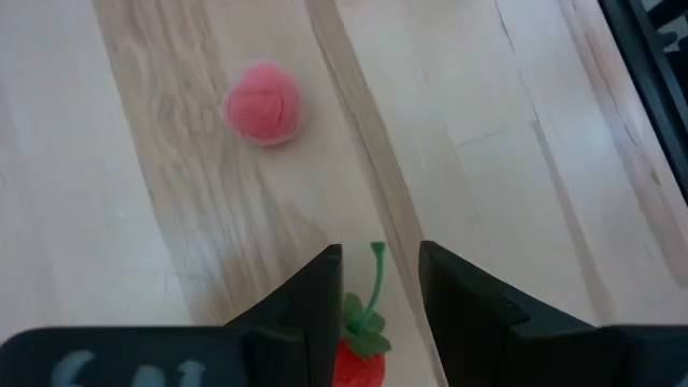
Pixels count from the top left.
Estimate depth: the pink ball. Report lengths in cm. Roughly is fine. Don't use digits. thirteen centimetres
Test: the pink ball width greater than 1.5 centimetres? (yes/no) yes
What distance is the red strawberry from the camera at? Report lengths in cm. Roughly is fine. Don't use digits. fourteen centimetres
